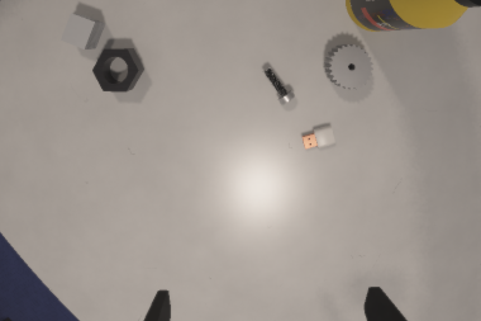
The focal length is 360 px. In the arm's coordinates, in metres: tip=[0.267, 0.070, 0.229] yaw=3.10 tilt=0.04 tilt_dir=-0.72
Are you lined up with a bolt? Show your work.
Bolt: at (279, 86)
Where the gripper would land: (251, 115)
Error right in the picture ≈ 0.023 m
Error up in the picture ≈ 0.028 m
Picture right, in the arm's axes = (cos(yaw), sin(yaw)) = (cos(3.10), sin(3.10)) = (-0.999, 0.042)
Picture up, in the arm's axes = (-sin(yaw), cos(yaw)) = (-0.042, -0.999)
Move = error right * picture right + error up * picture up = 0.023 * (-0.999, 0.042) + 0.028 * (-0.042, -0.999) = (-0.024, -0.027) m
Goal = tip + move = (0.267, 0.070) + (-0.024, -0.027) = (0.243, 0.043) m
Distance to move = sqrt((-0.024)^2 + (-0.027)^2) = 0.036 m
Lined up (within 0.02 m)? 0.036 >= 0.02, so no
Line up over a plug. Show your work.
Plug: at (319, 137)
Where the gripper would land: (251, 115)
Error right in the picture ≈ 0.063 m
Error up in the picture ≈ -0.017 m
Picture right, in the arm's axes = (cos(yaw), sin(yaw)) = (cos(3.10), sin(3.10)) = (-0.999, 0.042)
Picture up, in the arm's axes = (-sin(yaw), cos(yaw)) = (-0.042, -0.999)
Move = error right * picture right + error up * picture up = 0.063 * (-0.999, 0.042) + (-0.017) * (-0.042, -0.999) = (-0.062, 0.020) m
Goal = tip + move = (0.267, 0.070) + (-0.062, 0.020) = (0.205, 0.090) m
Distance to move = sqrt((-0.062)^2 + 0.020^2) = 0.065 m
Lined up already (within 0.02 m)? 0.065 >= 0.02, so no
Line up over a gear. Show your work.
Gear: at (341, 66)
Where the gripper would land: (251, 115)
Error right in the picture ≈ 0.074 m
Error up in the picture ≈ 0.050 m
Picture right, in the arm's axes = (cos(yaw), sin(yaw)) = (cos(3.10), sin(3.10)) = (-0.999, 0.042)
Picture up, in the arm's axes = (-sin(yaw), cos(yaw)) = (-0.042, -0.999)
Move = error right * picture right + error up * picture up = 0.074 * (-0.999, 0.042) + 0.050 * (-0.042, -0.999) = (-0.076, -0.047) m
Goal = tip + move = (0.267, 0.070) + (-0.076, -0.047) = (0.191, 0.023) m
Distance to move = sqrt((-0.076)^2 + (-0.047)^2) = 0.089 m
Lined up already (within 0.02 m)? 0.089 >= 0.02, so no
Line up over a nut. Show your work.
Nut: at (105, 69)
Where the gripper would land: (251, 115)
Error right in the picture ≈ -0.133 m
Error up in the picture ≈ 0.047 m
Picture right, in the arm's axes = (cos(yaw), sin(yaw)) = (cos(3.10), sin(3.10)) = (-0.999, 0.042)
Picture up, in the arm's axes = (-sin(yaw), cos(yaw)) = (-0.042, -0.999)
Move = error right * picture right + error up * picture up = -0.133 * (-0.999, 0.042) + 0.047 * (-0.042, -0.999) = (0.131, -0.053) m
Goal = tip + move = (0.267, 0.070) + (0.131, -0.053) = (0.398, 0.017) m
Distance to move = sqrt(0.131^2 + (-0.053)^2) = 0.141 m
Lined up already (within 0.02 m)? 0.141 >= 0.02, so no
